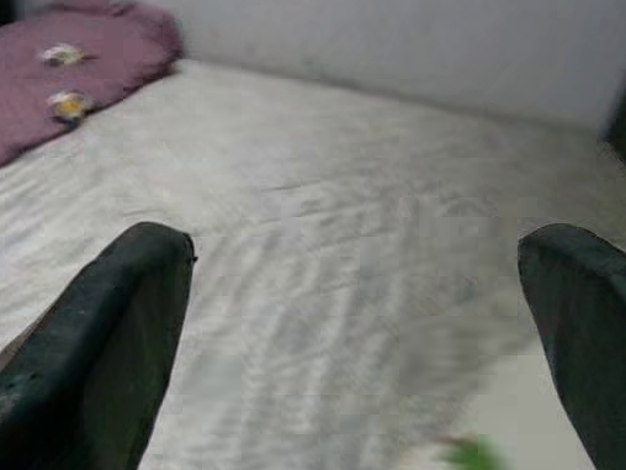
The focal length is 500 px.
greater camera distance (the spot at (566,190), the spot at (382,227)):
the spot at (566,190)
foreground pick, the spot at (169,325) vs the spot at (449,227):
the spot at (169,325)
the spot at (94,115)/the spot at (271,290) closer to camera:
the spot at (271,290)
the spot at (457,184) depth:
992 millimetres
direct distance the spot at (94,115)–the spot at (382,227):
670 millimetres
